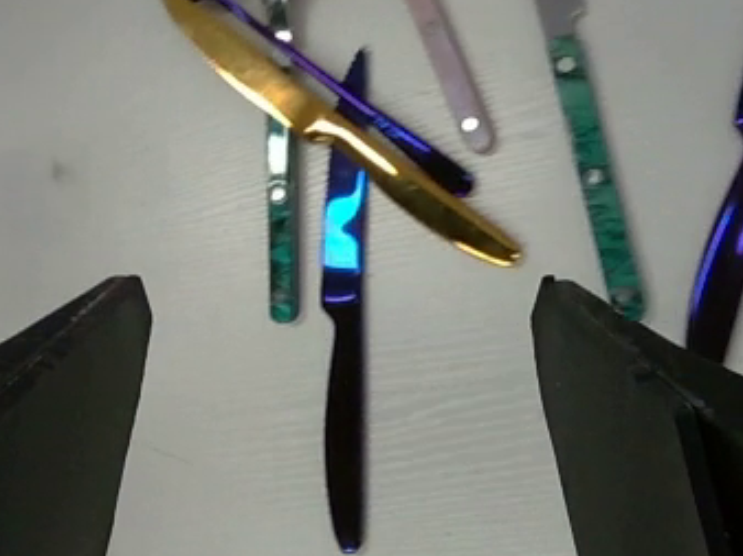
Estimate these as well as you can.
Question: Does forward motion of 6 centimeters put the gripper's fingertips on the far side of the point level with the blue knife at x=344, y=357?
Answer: No.

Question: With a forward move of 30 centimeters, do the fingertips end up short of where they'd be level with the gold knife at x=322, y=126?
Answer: No.

